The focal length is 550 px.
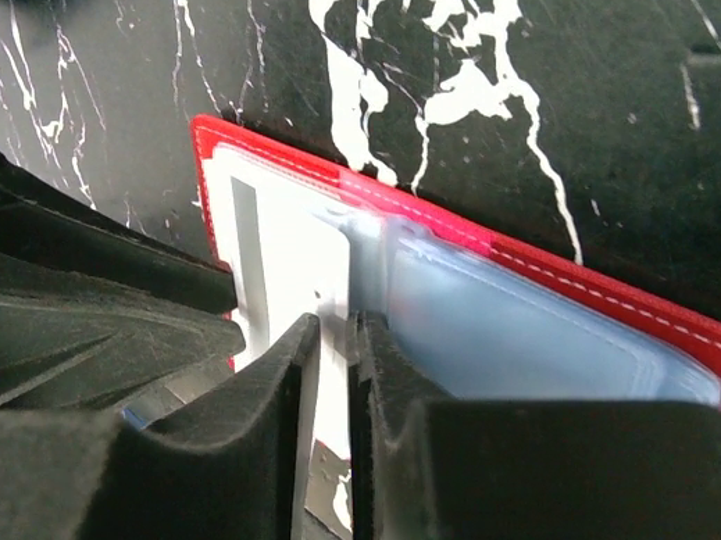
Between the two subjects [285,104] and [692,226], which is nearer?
[692,226]

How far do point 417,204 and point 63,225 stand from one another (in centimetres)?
10.5

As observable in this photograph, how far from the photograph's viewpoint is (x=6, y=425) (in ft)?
0.11

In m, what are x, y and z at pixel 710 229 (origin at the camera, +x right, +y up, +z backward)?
(0.057, 0.007, -0.087)

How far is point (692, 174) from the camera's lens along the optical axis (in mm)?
86

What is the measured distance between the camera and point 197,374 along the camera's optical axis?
262 mm

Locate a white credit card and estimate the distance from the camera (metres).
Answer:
[279,254], 0.158 metres

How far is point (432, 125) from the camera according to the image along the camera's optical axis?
114 millimetres

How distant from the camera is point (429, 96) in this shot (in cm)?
11.2

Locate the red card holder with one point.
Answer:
(696, 338)

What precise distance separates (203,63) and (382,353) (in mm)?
104

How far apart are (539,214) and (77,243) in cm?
13.1

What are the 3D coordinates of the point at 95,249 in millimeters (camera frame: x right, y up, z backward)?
(-80, 6, -165)

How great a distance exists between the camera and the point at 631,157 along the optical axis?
0.09 meters

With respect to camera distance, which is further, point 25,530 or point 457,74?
point 457,74

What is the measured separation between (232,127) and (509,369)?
0.333 feet

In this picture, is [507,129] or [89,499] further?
[507,129]

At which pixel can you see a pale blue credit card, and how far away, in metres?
(516, 338), 0.114 metres

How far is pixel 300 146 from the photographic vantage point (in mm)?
144

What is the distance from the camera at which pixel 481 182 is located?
112 mm
